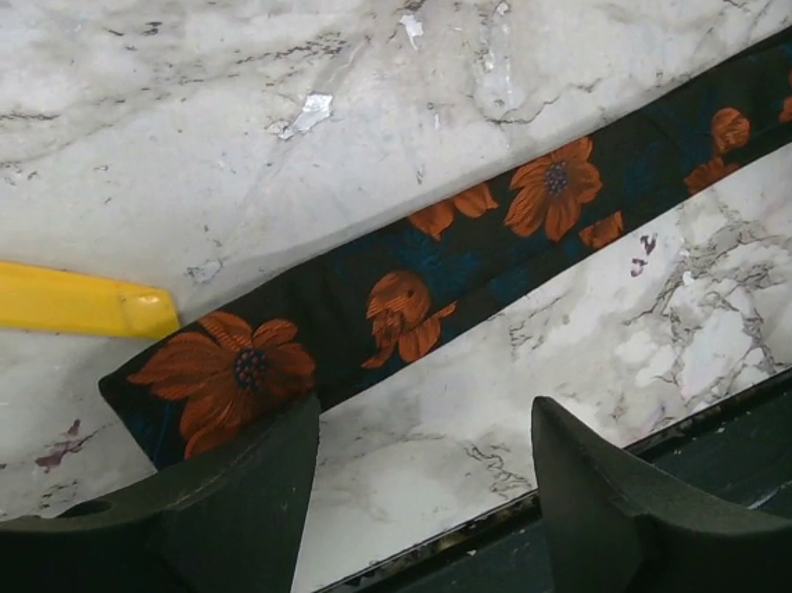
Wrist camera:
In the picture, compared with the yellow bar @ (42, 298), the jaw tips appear lower.
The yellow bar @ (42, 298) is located 3.8 inches from the end effector's fingertips.
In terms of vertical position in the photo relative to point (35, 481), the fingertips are further up.
